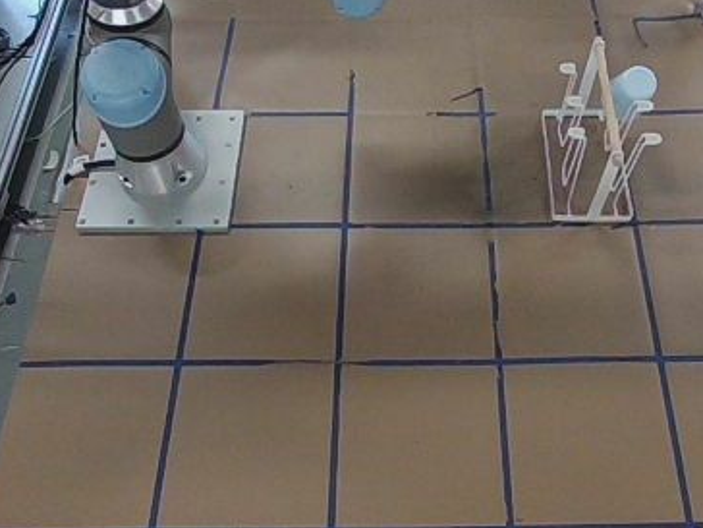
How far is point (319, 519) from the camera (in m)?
0.953
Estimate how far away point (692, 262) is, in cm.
114.4
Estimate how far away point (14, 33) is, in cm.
231.4
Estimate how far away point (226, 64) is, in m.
1.362
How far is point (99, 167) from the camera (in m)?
1.225
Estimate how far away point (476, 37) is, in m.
1.394
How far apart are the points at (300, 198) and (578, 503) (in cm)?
65.0
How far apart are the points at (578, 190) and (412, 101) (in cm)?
34.9
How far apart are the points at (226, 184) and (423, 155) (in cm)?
34.4
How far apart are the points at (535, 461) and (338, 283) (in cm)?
40.2
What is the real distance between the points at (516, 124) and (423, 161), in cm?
18.5
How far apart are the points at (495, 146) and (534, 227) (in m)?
0.176
